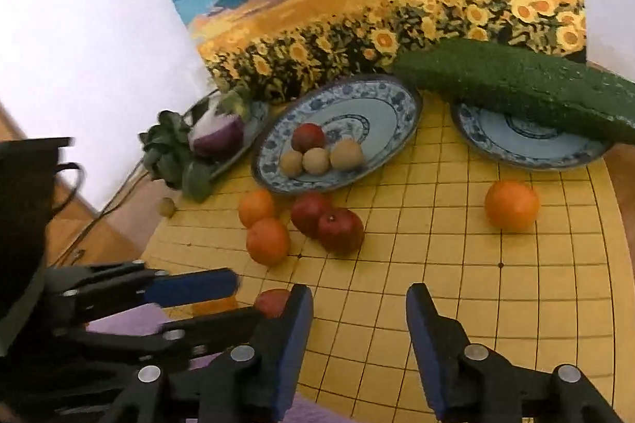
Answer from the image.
How wide should I open the fingers to get around the red fruit at (340, 228) in meters? -> 0.029 m
Is the purple onion or the red fruit at (340, 228) the nearer one? -> The red fruit
What's the distance from my viewpoint to the blue patterned plate at (510, 139) in meters? -> 0.226 m
